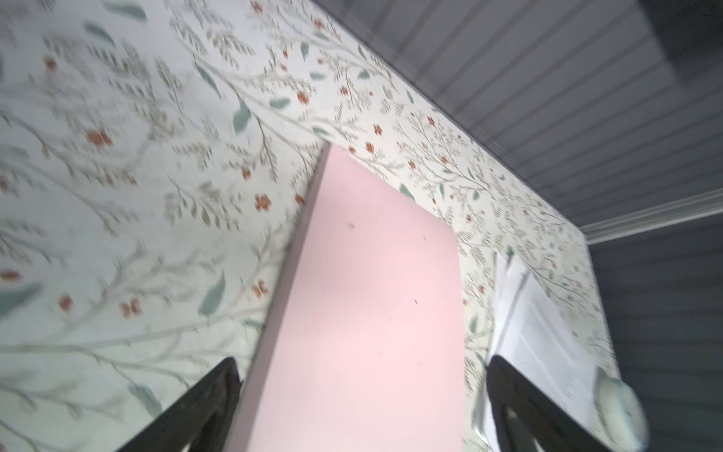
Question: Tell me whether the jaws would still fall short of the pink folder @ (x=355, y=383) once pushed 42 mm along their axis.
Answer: yes

